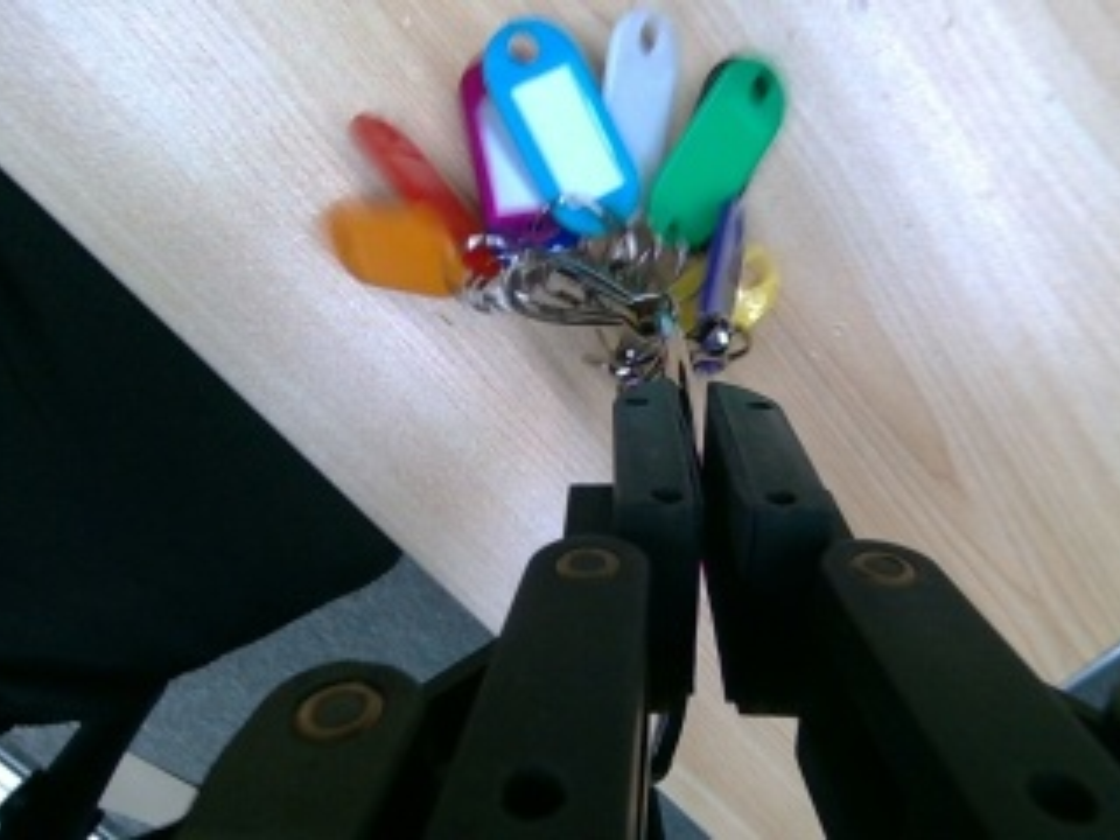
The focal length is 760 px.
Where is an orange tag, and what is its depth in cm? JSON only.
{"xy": [390, 236], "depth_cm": 18.1}
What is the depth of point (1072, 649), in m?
0.242
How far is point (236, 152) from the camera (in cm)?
18.2
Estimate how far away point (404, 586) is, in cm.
90.7
